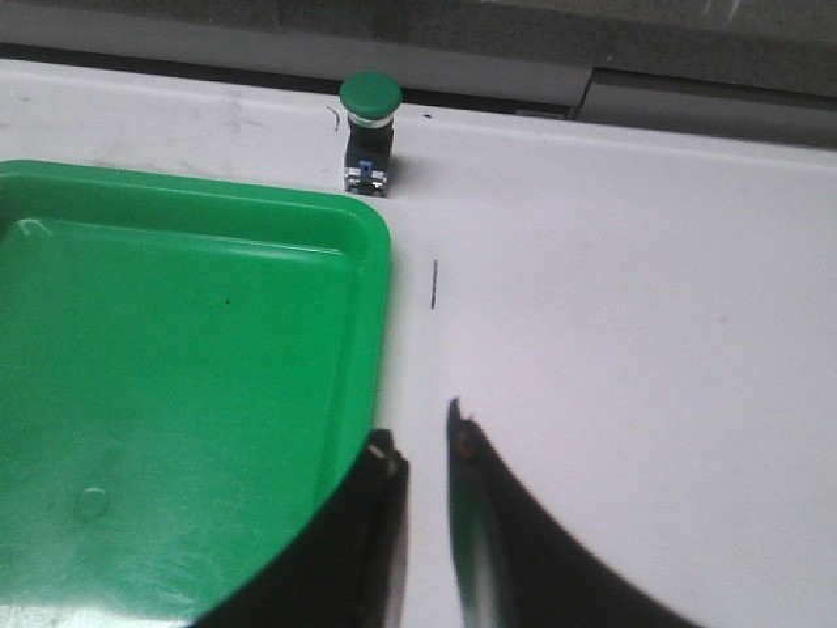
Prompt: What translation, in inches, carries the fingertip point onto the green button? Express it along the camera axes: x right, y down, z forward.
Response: (-1.2, -6.1, 10.9)

